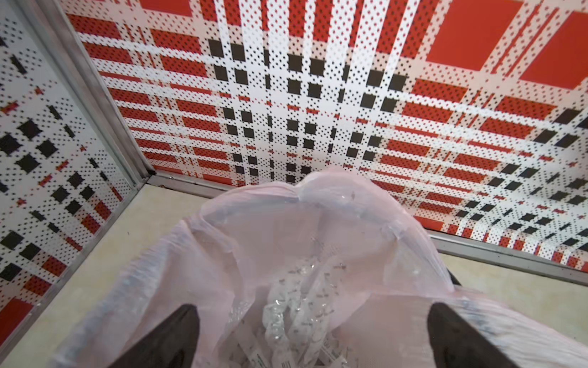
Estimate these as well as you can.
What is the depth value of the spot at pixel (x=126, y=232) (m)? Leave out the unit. 0.454
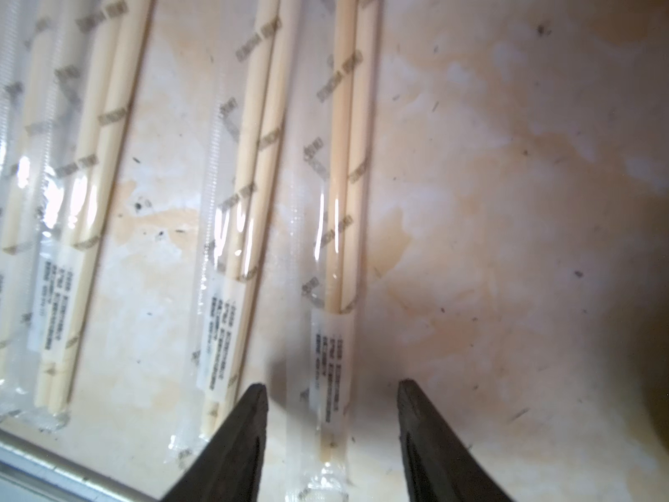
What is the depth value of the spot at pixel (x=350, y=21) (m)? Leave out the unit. 0.074
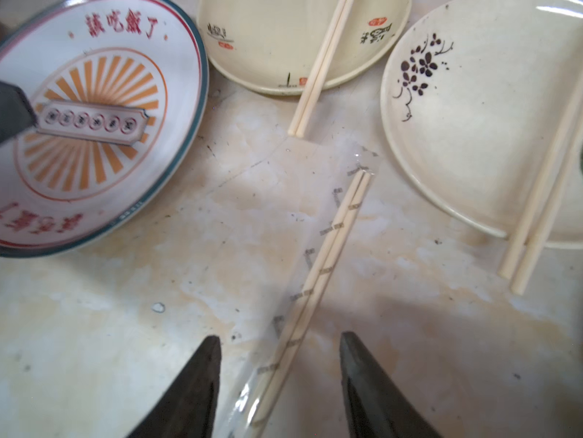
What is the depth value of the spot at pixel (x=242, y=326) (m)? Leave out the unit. 0.137
